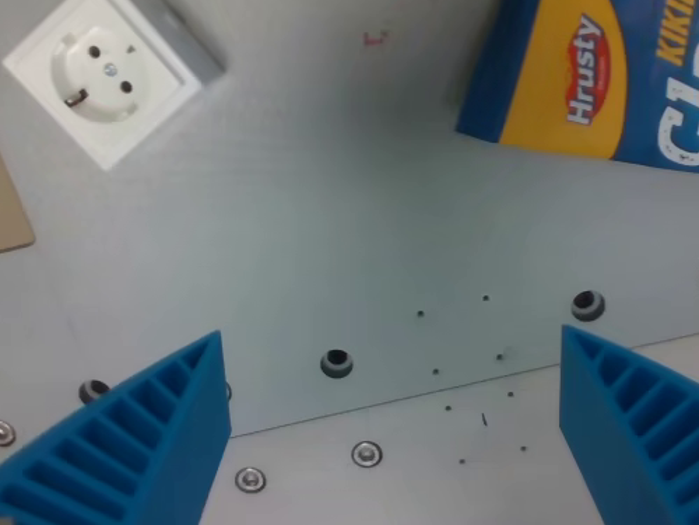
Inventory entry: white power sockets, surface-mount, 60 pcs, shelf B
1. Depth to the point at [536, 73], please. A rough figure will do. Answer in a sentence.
That's 37 cm.
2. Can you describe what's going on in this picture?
A gripper with two blue ribbed fingers is held over a grey metal surface with holes in it. A white power socket sits at the upper left, and part of a colourful bag shows at the upper right. A tan piece of something pokes in at the left edge, and a paler panel with screws runs along the bottom.
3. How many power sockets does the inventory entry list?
The entry lists 60 pcs of white power sockets.
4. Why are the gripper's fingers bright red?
They aren't red; the gripper's fingers are blue.
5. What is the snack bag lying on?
A grey metal surface
